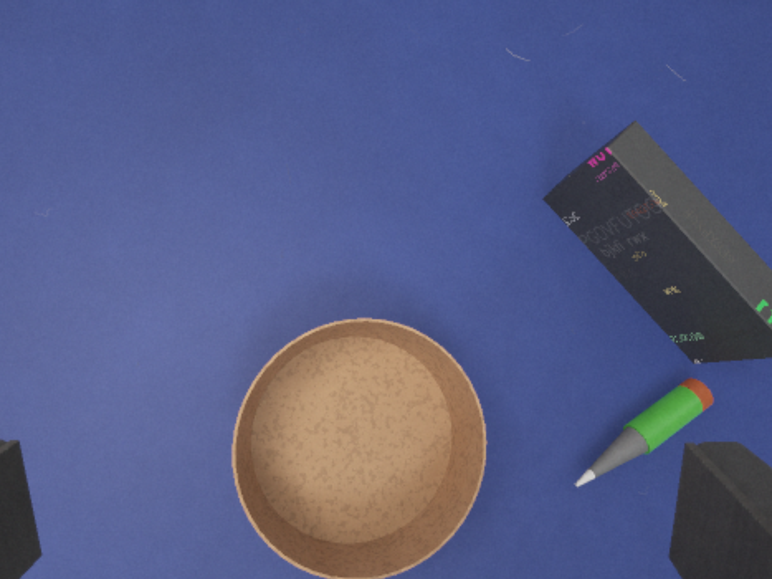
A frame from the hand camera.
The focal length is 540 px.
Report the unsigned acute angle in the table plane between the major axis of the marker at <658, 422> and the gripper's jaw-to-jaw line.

Roughly 32 degrees

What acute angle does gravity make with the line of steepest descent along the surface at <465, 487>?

Roughly 2 degrees

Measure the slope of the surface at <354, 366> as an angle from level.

Roughly 0 degrees

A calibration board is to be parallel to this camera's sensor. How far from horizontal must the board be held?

Roughly 14 degrees

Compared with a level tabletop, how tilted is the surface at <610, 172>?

Roughly 90 degrees

